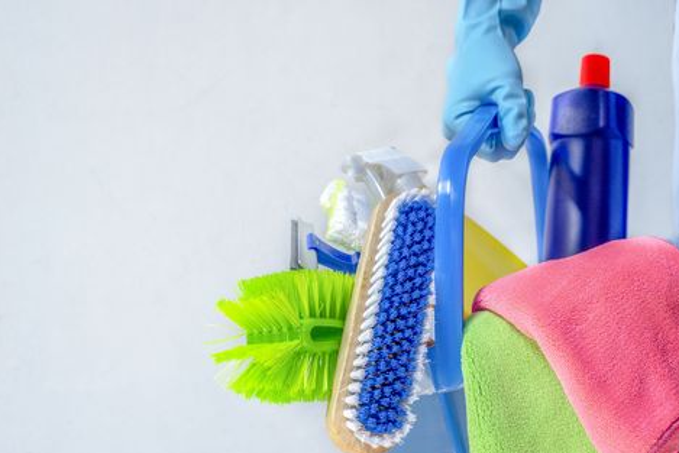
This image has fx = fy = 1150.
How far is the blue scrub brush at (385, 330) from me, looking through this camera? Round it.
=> 88 centimetres
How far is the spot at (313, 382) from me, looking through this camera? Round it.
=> 90 centimetres
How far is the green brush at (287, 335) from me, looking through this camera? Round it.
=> 89 centimetres
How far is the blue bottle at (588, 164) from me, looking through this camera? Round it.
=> 99 centimetres
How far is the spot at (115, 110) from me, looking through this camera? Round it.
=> 130 centimetres
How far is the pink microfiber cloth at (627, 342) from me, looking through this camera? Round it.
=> 85 centimetres
